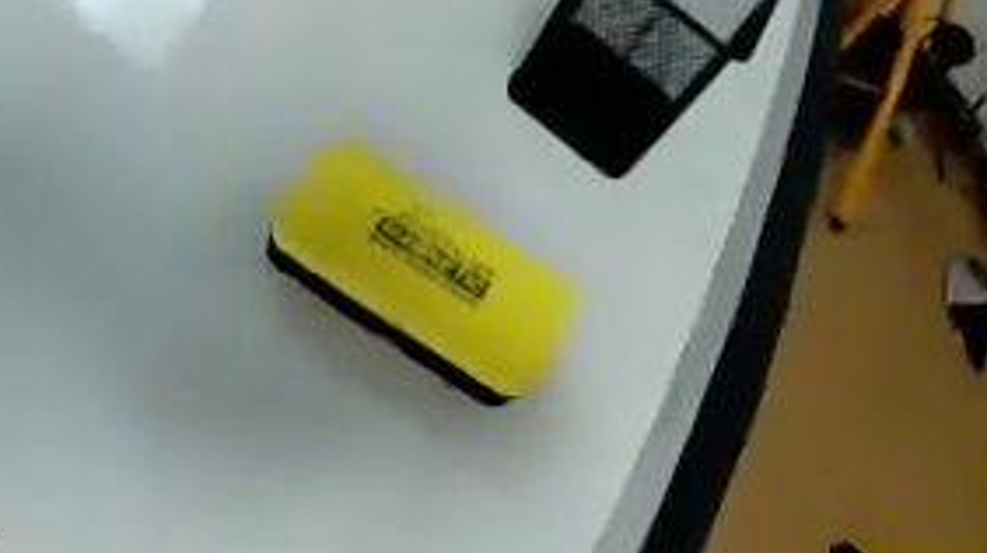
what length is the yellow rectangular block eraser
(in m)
0.112
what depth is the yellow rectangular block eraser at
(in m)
0.260
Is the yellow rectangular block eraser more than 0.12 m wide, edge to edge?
No
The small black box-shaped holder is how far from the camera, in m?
0.265
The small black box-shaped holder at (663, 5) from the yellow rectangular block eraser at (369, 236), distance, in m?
0.143
